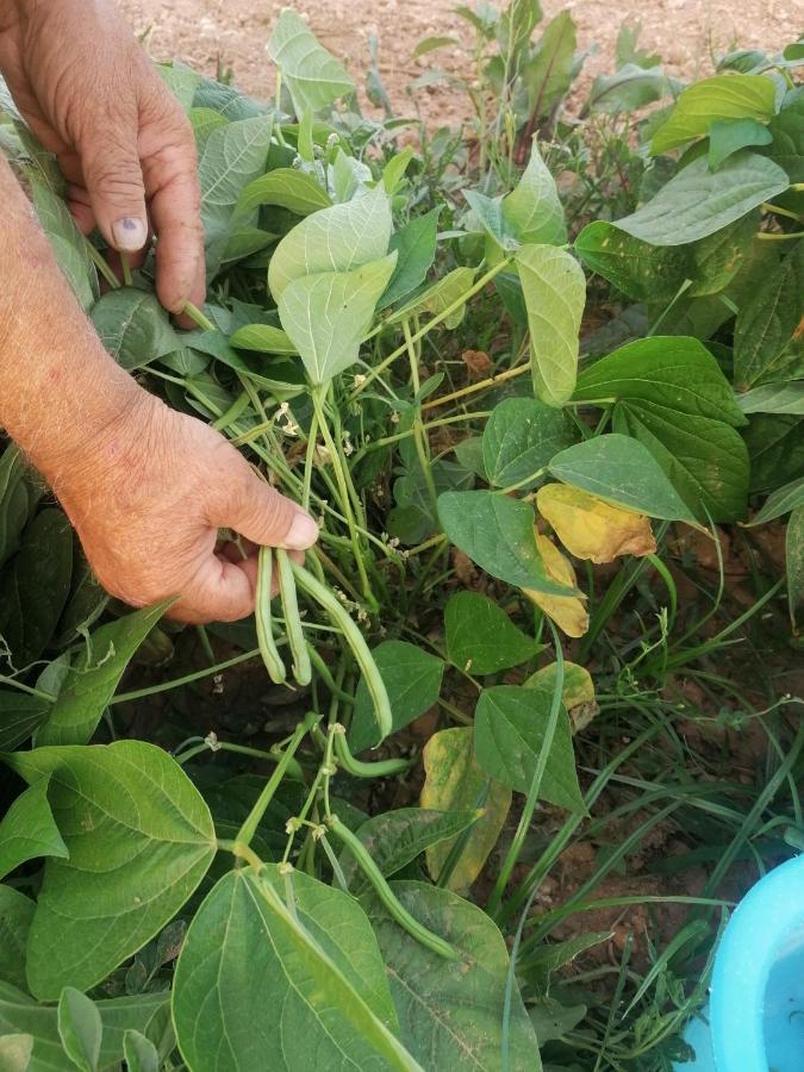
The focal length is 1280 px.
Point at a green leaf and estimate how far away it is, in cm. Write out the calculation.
Pixel: (678, 417)
Endpoints: (623, 348), (745, 510)
Span in pixels = sqrt((745 - 623)^2 + (510 - 348)^2) = 203 px
Actual span ≈ 11.4 cm
Depth = focal length * actual span / span in pixels = 1280 * 11.4 / 203 = 71.9 cm
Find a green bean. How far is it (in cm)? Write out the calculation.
Pixel: (353, 643)
Endpoints: (293, 562), (391, 729)
Span in pixels = sqrt((391 - 293)^2 + (729 - 562)^2) = 194 px
Actual span ≈ 9.8 cm
Depth = focal length * actual span / span in pixels = 1280 * 9.8 / 194 = 64.7 cm
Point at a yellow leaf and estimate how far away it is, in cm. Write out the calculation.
Pixel: (460, 793)
Endpoints: (452, 729), (468, 887)
Span in pixels = sqrt((468 - 452)^2 + (887 - 729)^2) = 159 px
Actual span ≈ 8.9 cm
Depth = focal length * actual span / span in pixels = 1280 * 8.9 / 159 = 71.6 cm
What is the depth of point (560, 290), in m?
0.671
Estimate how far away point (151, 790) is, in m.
0.616
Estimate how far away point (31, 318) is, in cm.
58.4
